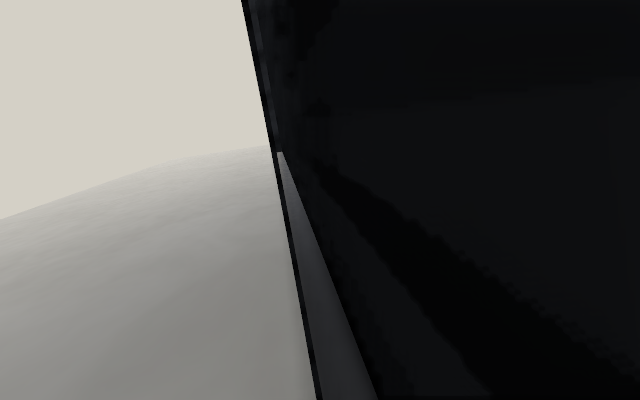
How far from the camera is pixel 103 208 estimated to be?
172.5 cm

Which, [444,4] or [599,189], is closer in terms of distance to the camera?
[599,189]

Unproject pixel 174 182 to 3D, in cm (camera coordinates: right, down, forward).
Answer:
(-140.5, -16.9, 234.3)

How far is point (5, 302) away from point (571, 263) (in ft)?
4.173

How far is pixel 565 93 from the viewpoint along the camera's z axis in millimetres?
66

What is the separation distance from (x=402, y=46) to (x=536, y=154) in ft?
0.315

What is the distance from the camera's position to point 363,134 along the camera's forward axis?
220 mm

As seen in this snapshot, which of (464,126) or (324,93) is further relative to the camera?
(324,93)

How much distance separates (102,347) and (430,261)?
28.15 inches

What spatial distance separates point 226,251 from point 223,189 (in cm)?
103.0

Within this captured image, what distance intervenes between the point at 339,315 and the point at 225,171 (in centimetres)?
235.5

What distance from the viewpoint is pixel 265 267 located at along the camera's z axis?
28.98 inches

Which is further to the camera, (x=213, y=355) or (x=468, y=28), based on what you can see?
(x=213, y=355)

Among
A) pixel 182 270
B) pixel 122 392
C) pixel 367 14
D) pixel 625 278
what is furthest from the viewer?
pixel 182 270

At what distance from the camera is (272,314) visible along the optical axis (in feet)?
1.807

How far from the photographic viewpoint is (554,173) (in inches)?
2.85

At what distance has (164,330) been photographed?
21.59 inches

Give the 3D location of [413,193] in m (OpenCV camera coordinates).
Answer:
(0.059, -0.004, 0.154)

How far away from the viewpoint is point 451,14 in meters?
0.099

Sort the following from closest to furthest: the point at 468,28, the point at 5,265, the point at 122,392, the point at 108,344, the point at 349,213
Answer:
the point at 468,28 < the point at 349,213 < the point at 122,392 < the point at 108,344 < the point at 5,265

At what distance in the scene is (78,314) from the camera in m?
0.642

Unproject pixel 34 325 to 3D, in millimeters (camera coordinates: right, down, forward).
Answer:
(-734, 323, 624)

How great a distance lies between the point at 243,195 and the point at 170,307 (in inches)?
38.94
